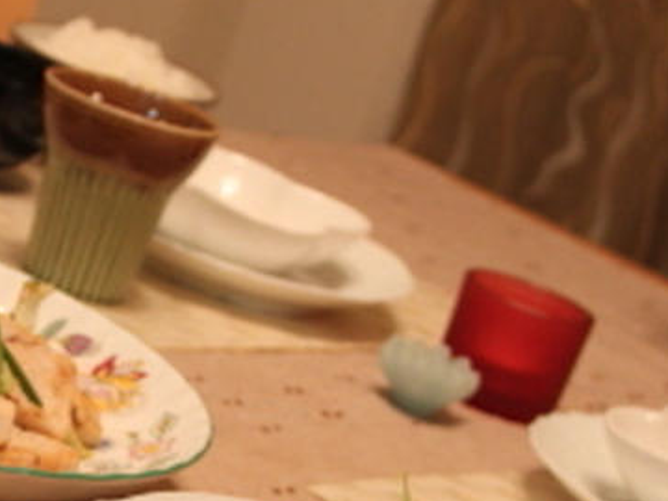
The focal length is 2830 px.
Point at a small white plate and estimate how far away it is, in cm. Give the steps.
Location: (294, 286)
Edges: (149, 262), (414, 282)
Size in the image = sqrt((414 - 149)^2 + (282 - 262)^2) = 266 px
Actual size ≈ 14.5 cm
Distance = focal length * actual size / size in the image = 2830 * 14.5 / 266 = 154.3 cm
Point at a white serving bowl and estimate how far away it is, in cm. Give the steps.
Location: (258, 216)
Edges: (171, 199), (366, 236)
Size in the image = sqrt((366 - 171)^2 + (236 - 199)^2) = 198 px
Actual size ≈ 10.9 cm
Distance = focal length * actual size / size in the image = 2830 * 10.9 / 198 = 155.8 cm
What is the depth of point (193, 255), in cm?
151.2
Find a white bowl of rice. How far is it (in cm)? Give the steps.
Location: (114, 56)
Edges: (17, 25), (216, 91)
Size in the image = sqrt((216 - 17)^2 + (91 - 25)^2) = 210 px
Actual size ≈ 12.7 cm
Distance = focal length * actual size / size in the image = 2830 * 12.7 / 210 = 171.1 cm
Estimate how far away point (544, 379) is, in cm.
150.3
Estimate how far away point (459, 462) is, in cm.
141.6
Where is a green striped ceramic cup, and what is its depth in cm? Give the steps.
Location: (106, 179)
Edges: (71, 294), (136, 88)
Size in the image = sqrt((136 - 71)^2 + (294 - 88)^2) = 216 px
Actual size ≈ 11.0 cm
Distance = focal length * actual size / size in the image = 2830 * 11.0 / 216 = 144.1 cm
